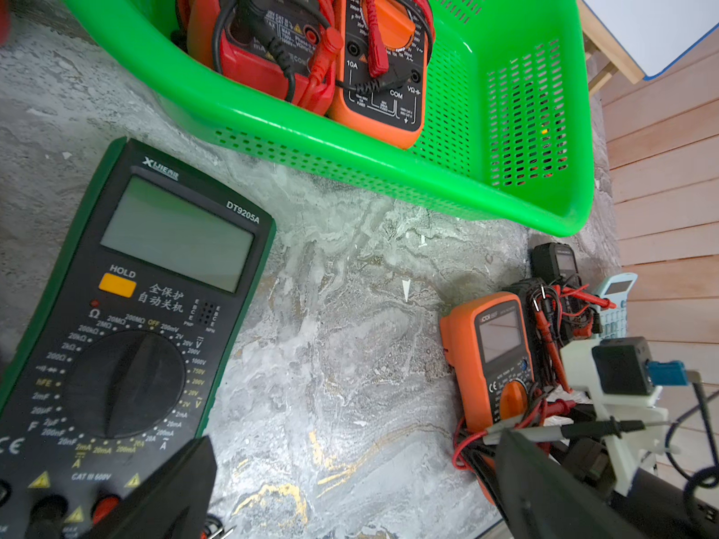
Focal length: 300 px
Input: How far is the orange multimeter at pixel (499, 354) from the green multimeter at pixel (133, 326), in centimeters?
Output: 26.5 centimeters
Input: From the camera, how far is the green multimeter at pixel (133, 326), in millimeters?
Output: 134 millimeters
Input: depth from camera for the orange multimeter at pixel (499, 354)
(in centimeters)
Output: 26.7 centimeters
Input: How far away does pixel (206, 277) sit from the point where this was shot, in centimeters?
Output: 15.7 centimeters
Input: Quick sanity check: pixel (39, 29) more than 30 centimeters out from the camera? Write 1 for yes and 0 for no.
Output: 0
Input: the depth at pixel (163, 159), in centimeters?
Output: 14.8 centimeters
